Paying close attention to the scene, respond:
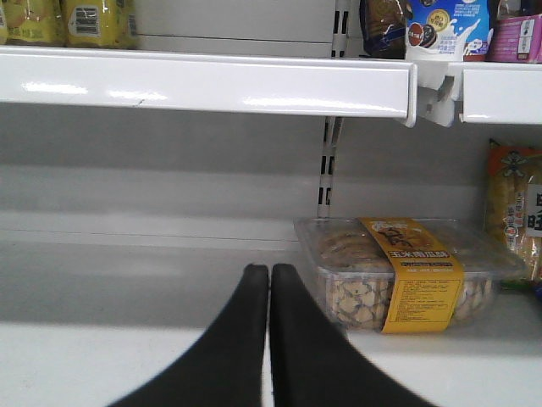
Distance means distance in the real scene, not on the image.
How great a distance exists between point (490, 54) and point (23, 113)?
0.586m

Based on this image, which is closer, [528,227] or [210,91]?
[210,91]

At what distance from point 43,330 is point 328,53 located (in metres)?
0.483

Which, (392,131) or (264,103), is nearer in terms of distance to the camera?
(264,103)

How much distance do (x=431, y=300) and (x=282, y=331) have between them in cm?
41.0

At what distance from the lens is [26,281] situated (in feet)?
1.833

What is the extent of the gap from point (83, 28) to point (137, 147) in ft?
0.675

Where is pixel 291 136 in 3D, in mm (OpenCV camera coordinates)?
(26, -79, 614)

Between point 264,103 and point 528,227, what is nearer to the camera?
point 264,103

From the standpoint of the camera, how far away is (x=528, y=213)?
0.574 meters

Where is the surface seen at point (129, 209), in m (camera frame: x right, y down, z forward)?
(-0.220, 0.027, 0.646)

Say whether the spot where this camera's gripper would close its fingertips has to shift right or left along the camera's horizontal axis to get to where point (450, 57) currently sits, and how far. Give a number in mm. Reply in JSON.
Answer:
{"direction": "right", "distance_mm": 143}

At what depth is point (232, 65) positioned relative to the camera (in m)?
0.245

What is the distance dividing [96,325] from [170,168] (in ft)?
0.791

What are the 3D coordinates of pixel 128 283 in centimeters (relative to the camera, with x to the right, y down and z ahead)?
(-19.3, 12.2, 56.1)

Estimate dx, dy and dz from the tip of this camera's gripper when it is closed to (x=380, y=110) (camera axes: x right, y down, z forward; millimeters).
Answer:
(62, -77, 125)

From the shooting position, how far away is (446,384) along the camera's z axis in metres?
0.410

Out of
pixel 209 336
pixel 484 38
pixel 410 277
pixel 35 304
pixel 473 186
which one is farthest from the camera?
pixel 473 186

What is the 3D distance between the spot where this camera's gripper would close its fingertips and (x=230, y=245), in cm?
54.8

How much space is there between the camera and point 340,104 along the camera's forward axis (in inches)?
9.67

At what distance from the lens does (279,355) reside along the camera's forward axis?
86 millimetres

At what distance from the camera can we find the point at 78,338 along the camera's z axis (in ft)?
1.496

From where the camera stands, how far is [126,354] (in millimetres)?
435

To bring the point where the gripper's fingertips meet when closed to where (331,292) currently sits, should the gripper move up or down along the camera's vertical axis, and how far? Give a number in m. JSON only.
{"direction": "down", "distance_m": 0.081}

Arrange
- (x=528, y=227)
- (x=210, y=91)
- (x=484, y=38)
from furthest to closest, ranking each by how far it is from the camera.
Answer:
(x=528, y=227)
(x=484, y=38)
(x=210, y=91)

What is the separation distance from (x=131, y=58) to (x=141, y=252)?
44.6 cm

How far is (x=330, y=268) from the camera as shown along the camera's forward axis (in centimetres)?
44.7
